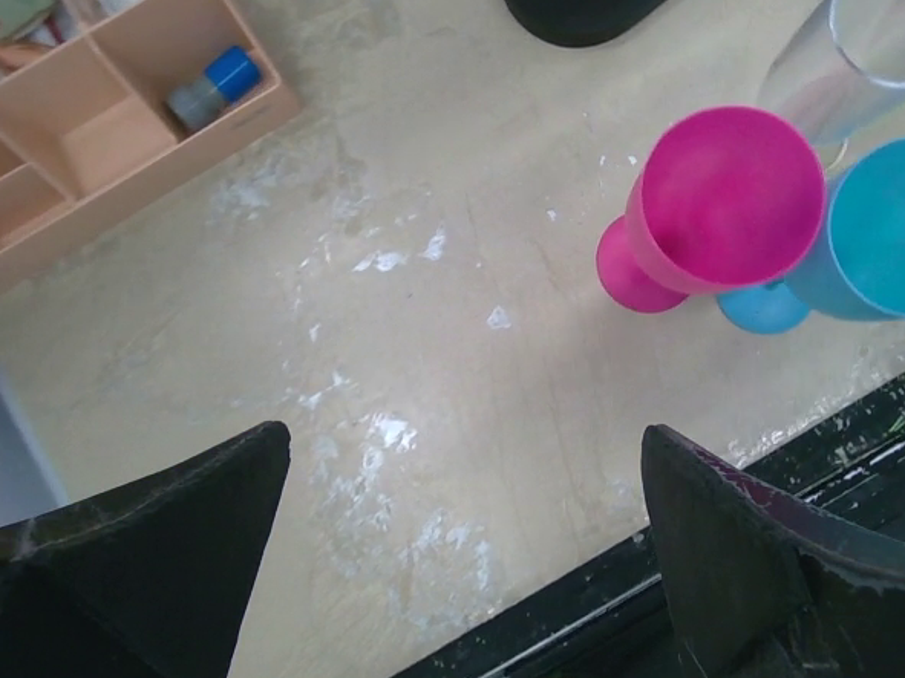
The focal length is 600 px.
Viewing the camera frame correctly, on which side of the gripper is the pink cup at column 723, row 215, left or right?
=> right
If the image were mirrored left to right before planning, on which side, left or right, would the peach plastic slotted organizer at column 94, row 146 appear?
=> right
